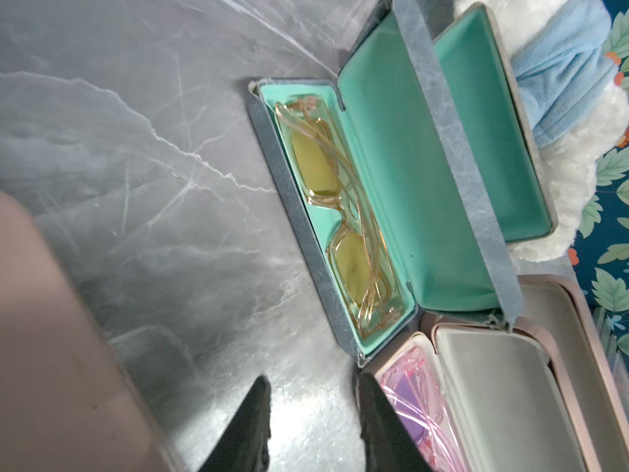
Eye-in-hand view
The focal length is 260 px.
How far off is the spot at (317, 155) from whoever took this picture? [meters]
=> Depth: 0.168 m.
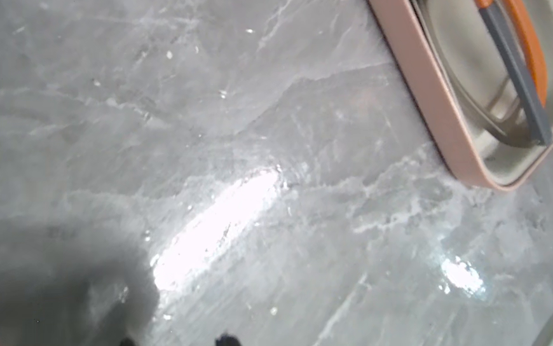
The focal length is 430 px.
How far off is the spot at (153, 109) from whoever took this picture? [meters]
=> Depth: 0.116 m.
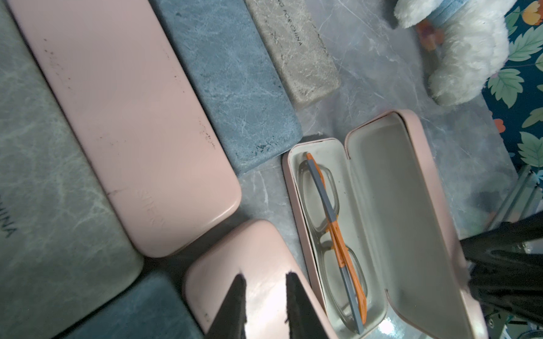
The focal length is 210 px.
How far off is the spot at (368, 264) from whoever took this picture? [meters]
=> Depth: 0.209 m.
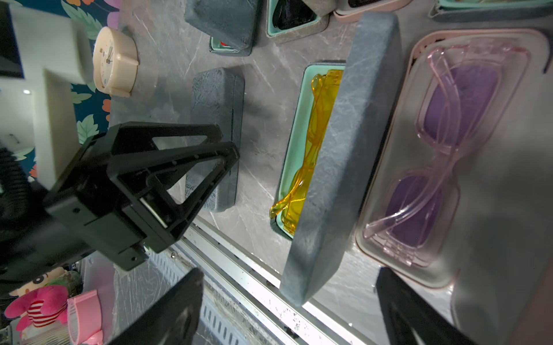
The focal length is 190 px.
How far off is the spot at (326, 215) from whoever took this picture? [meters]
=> Depth: 0.105 m.
